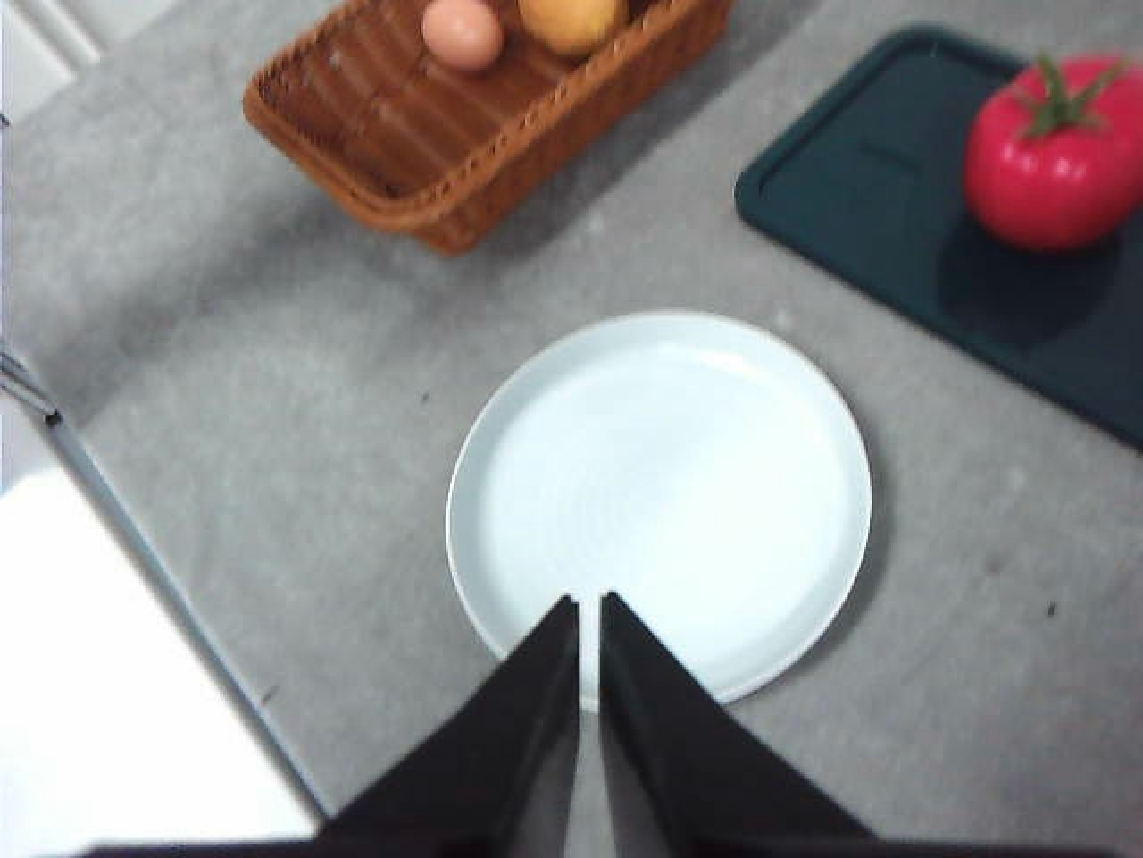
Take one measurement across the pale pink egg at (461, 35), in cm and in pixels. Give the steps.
Physical span ≈ 4.9 cm
Edges: (424, 35), (502, 35)
Span in the image = 502 − 424 = 78 px
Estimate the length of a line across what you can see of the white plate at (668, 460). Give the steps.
Physical span ≈ 18.6 cm
Edges: (446, 516), (871, 499)
Span in the image = √((871 − 446)² + (516 − 499)²) = 425 px
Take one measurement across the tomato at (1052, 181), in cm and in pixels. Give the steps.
Physical span ≈ 7.8 cm
Edges: (1052, 63), (1052, 251)
Span in the image = 251 − 63 = 188 px
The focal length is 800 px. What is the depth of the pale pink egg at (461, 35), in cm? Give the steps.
Depth = focal length × physical span / span in the image = 800 × 4.9 / 78 = 50.3 cm
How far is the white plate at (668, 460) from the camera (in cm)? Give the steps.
Depth = focal length × physical span / span in the image = 800 × 18.6 / 425 = 35.0 cm
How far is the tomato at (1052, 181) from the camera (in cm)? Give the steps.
Depth = focal length × physical span / span in the image = 800 × 7.8 / 188 = 33.2 cm
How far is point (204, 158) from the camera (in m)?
0.577
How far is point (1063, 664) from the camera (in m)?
0.300
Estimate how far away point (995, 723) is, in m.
0.296
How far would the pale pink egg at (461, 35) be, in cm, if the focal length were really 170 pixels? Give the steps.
Depth = focal length × physical span / span in the image = 170 × 4.9 / 78 = 10.7 cm
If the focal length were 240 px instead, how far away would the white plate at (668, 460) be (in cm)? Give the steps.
Depth = focal length × physical span / span in the image = 240 × 18.6 / 425 = 10.5 cm
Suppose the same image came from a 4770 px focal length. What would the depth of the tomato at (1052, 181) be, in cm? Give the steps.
Depth = focal length × physical span / span in the image = 4770 × 7.8 / 188 = 197.9 cm
